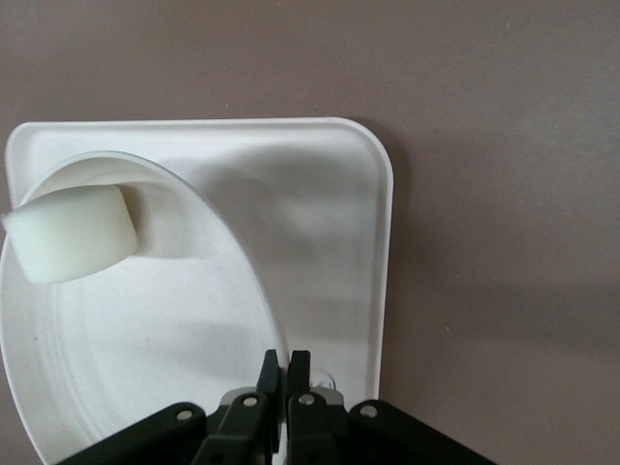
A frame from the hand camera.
> distance camera the tray near (320, 223)
[centimeters]
22.1
> distance camera the bun near (70, 233)
[centimeters]
18.4
> distance camera the plate near (146, 350)
[centimeters]
22.8
> distance camera the spot at pixel (278, 449)
[centimeters]
13.1
